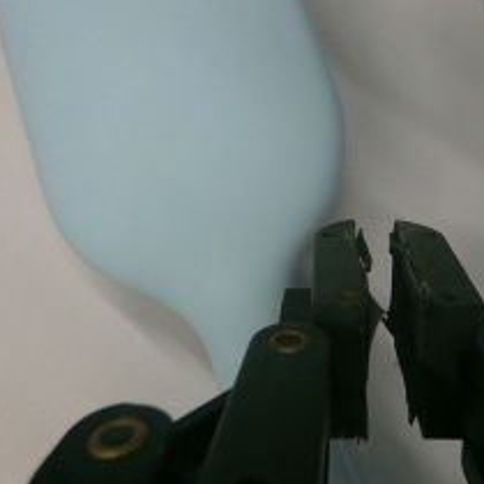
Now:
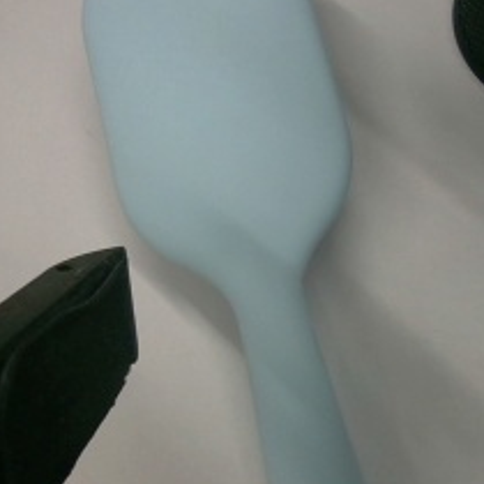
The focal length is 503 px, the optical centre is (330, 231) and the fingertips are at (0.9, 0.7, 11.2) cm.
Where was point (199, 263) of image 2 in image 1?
[150, 284]
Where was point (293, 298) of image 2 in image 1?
[272, 313]
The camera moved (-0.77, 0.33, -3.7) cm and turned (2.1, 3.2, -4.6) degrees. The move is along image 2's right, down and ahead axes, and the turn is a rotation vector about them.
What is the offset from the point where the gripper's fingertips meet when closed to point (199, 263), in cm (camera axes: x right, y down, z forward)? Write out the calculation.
Match in image 1: (150, 284)
Lens distortion: small
Corrected for the turn = (150, 284) rotated by (-2.1, -3.2, 4.6) degrees = (112, 288)
Shift in x = 112 - 199 = -87 px
Pixels from centre = 112 - 330 = -218 px
Depth = (focal length * move right - pixels from centre * move ahead) / shift = (503 * (-0.77) - (-218) * (-3.7)) / (-87) = (-387.31 - 806.6) / (-87) = -1193.91 / (-87) = 13.7 cm
Right of the camera = (x - centre x) * depth / focal length = (199 - 330) * 13.7 / 503 = -3.6 cm
Down from the camera = (y - centre y) * depth / focal length = (263 - 231) * 13.7 / 503 = 0.9 cm
From the fingertips = (right, down, depth) - fingertips = (-3.6, 0.9, 13.7) - (0.9, 0.7, 11.2) = (-4.5, 0.2, 2.5) cm
Would the fingertips close on that exact spot? no
